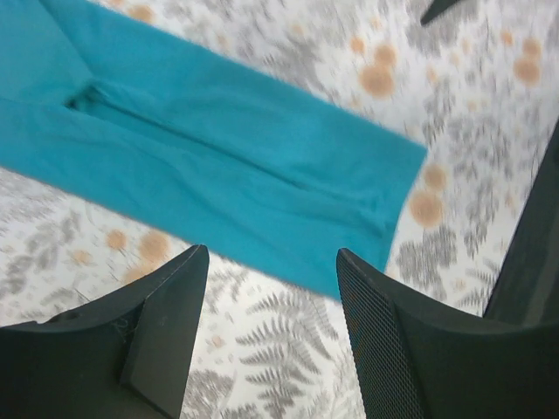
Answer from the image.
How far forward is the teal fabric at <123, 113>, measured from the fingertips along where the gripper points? Around 0.242 meters
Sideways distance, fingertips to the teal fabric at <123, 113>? 0.165 meters to the left
